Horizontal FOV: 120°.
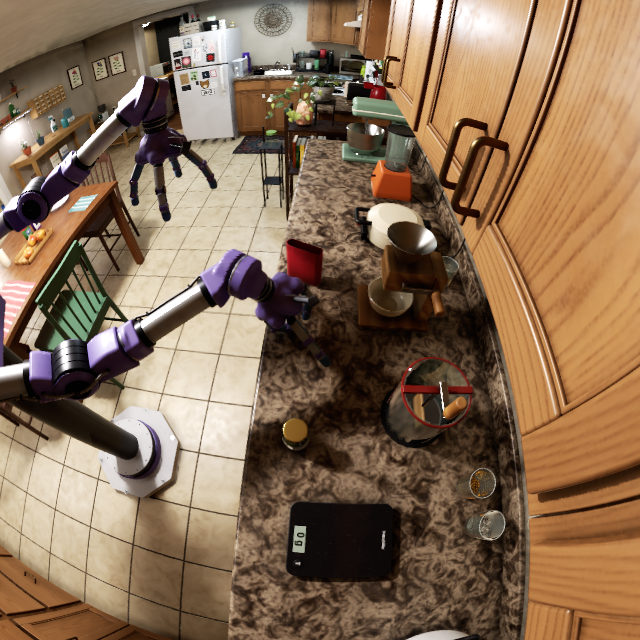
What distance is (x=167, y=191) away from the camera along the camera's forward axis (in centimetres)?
284.2

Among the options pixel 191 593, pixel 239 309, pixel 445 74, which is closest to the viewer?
pixel 445 74

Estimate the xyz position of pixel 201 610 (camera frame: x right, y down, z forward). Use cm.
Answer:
(-58.5, 143.4, 93.6)

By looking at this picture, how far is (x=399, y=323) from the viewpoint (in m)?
0.84

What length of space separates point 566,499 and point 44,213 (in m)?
1.02

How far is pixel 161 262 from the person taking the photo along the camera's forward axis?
2214 millimetres

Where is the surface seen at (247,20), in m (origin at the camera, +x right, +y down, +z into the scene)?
(-0.975, -4.028, 2.610)

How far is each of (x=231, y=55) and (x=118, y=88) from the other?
90.45 inches

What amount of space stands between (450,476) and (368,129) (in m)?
1.62

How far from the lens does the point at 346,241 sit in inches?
41.21

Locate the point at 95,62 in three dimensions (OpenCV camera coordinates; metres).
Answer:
(-3.619, -4.151, 2.677)

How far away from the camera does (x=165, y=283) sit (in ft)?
6.85

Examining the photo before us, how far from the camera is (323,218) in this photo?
1119 millimetres

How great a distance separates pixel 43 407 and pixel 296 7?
15.599 ft

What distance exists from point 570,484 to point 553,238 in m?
0.18

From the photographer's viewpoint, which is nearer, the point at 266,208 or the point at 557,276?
the point at 557,276

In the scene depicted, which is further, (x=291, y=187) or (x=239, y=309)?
(x=291, y=187)

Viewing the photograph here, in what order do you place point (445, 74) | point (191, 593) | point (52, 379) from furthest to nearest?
point (191, 593), point (52, 379), point (445, 74)

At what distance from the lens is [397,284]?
72.1 centimetres

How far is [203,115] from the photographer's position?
3219mm

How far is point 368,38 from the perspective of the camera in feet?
4.85

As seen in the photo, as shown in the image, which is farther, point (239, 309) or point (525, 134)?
point (239, 309)

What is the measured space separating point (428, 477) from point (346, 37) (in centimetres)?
419.7
